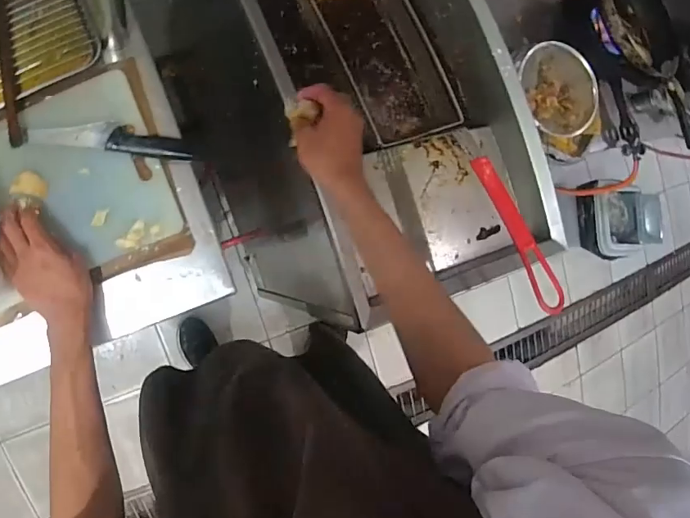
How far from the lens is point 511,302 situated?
6.062ft

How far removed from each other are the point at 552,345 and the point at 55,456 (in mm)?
1916

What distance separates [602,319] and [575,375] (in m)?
0.302

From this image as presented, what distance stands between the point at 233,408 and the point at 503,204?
445mm

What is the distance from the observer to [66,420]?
425mm

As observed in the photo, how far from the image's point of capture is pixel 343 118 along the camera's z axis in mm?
523

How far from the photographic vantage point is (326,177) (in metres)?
0.522

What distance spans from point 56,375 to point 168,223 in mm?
228

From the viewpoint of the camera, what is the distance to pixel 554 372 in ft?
6.243

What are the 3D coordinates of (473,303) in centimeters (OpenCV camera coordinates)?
(45.9, 14.1, 175.4)

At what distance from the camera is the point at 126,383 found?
4.340 ft

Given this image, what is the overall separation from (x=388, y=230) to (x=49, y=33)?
0.492 metres

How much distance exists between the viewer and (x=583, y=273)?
1964mm

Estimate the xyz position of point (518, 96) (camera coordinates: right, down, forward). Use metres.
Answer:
(0.290, -0.269, 0.759)

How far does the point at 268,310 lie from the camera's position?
1.498 m

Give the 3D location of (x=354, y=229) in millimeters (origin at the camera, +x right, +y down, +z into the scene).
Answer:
(10, -30, 504)

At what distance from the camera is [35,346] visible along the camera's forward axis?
60.6 centimetres
